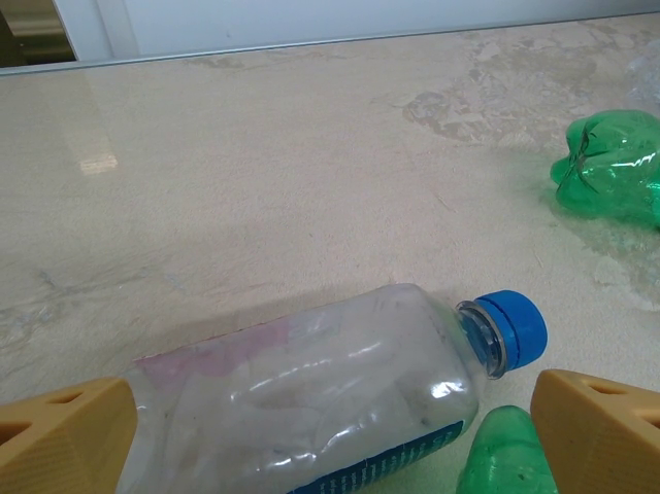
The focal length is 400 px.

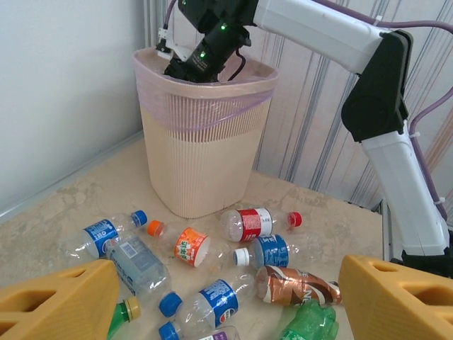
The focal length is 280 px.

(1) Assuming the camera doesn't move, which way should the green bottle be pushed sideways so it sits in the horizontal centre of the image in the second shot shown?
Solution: Left
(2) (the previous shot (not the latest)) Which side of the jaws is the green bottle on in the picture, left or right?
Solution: Right
